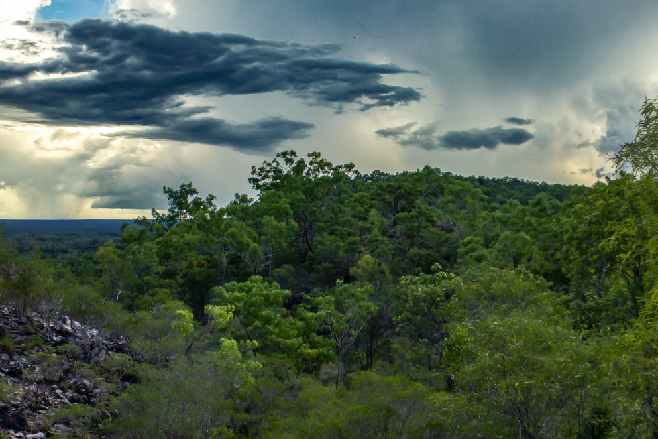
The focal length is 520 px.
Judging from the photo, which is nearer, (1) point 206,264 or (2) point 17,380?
(2) point 17,380

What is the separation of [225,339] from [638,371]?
17.9 m

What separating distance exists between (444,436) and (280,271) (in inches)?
1306

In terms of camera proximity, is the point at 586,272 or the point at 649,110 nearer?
the point at 649,110

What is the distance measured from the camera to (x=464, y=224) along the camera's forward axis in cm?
5230

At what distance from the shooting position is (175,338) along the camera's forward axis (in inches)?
1132

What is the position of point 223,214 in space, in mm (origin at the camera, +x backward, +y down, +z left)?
(-56662, -502, 11547)

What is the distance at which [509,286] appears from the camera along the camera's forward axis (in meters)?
20.2

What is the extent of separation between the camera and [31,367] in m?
23.7

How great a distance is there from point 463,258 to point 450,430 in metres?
23.4

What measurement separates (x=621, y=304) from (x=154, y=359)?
22.5 meters

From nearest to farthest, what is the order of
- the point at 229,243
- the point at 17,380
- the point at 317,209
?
the point at 17,380 → the point at 229,243 → the point at 317,209

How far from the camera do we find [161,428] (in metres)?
18.0

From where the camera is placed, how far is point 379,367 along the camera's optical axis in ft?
103

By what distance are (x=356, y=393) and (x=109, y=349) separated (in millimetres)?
16653

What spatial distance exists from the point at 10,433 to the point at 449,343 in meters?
15.9

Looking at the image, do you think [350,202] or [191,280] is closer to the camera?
[191,280]

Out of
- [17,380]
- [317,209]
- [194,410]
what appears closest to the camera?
[194,410]

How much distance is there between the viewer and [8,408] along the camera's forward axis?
19.2 m

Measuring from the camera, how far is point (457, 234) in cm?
4958

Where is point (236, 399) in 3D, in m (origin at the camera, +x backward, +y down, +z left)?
(-22.32, 7.79, 3.98)

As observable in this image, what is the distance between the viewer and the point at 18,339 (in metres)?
26.2

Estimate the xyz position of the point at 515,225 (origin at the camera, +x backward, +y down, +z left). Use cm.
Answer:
(-4258, 50, -1540)
